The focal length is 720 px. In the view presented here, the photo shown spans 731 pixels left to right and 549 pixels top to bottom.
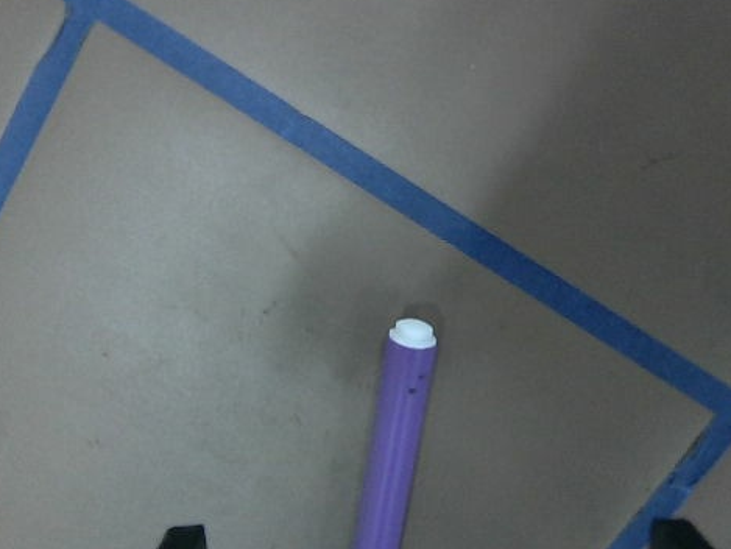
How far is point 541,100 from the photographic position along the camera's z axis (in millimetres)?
216

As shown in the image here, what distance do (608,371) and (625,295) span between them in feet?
0.085

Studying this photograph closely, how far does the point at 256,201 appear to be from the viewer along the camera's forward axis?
229 mm

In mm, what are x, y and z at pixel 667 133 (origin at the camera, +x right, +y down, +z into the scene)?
(90, -42, 216)

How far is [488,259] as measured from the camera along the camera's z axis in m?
0.228

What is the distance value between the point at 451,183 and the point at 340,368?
7.1cm

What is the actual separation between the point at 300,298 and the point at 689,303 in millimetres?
123

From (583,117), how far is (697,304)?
0.228 feet

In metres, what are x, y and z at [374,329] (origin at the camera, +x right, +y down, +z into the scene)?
(0.003, 0.018, 0.236)

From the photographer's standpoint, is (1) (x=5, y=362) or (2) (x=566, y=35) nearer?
(2) (x=566, y=35)

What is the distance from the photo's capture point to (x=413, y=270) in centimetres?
23.0

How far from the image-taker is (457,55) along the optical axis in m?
0.215

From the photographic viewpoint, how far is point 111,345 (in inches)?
9.54

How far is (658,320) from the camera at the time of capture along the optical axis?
0.751ft

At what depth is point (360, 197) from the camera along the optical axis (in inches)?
8.90

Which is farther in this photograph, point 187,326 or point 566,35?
point 187,326

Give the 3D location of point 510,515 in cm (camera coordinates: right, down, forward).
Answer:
(5.0, 8.3, 24.8)

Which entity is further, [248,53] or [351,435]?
[351,435]

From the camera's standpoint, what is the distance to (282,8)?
0.215 m

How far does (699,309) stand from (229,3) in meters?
0.172

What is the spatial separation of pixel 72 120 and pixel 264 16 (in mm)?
69
